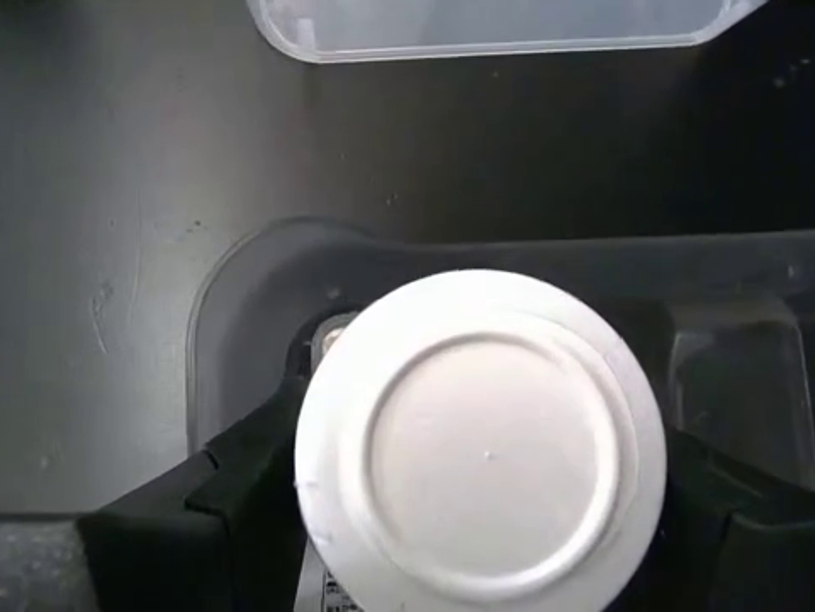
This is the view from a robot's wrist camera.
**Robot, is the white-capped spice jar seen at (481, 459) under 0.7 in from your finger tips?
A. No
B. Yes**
A

